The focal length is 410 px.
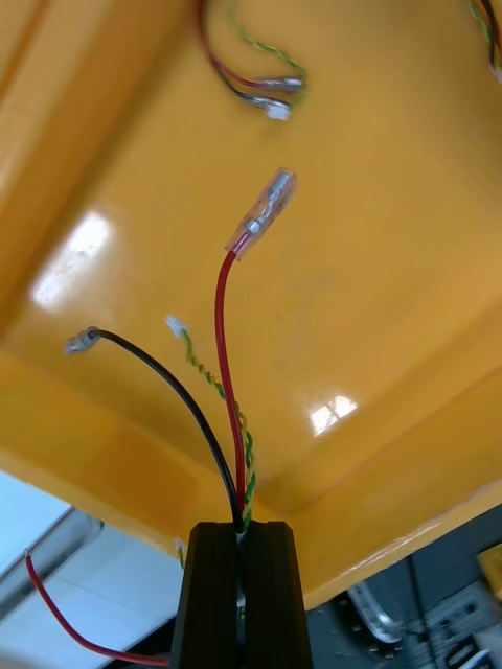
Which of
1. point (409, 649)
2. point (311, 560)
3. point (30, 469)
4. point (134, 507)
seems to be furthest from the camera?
point (409, 649)

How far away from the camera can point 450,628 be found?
23.98 inches

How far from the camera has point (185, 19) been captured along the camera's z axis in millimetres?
182

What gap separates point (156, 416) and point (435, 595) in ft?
1.765

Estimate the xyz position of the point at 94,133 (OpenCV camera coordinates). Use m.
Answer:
(-0.070, -0.095, 0.193)

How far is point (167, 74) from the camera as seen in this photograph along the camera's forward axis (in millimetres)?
193

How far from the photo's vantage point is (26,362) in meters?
0.272

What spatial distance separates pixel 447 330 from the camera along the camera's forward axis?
0.833 feet

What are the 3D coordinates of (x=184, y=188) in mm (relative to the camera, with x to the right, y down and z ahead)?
(-30, -77, 218)

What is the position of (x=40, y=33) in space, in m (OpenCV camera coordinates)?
(-0.066, -0.098, 0.133)

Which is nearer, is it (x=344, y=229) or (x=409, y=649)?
(x=344, y=229)

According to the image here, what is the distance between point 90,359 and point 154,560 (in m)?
0.226

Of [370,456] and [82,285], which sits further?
[370,456]

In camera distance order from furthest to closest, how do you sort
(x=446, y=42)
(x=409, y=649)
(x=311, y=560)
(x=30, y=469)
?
(x=409, y=649), (x=311, y=560), (x=30, y=469), (x=446, y=42)

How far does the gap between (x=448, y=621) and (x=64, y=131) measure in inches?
30.18

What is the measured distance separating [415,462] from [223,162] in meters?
0.226

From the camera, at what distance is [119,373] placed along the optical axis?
0.905 ft

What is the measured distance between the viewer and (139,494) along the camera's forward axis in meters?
0.265

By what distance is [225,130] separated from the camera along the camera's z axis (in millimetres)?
204

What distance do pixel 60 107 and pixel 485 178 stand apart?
202 mm

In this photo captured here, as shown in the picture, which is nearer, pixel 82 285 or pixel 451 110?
pixel 451 110

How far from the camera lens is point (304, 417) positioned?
290 millimetres
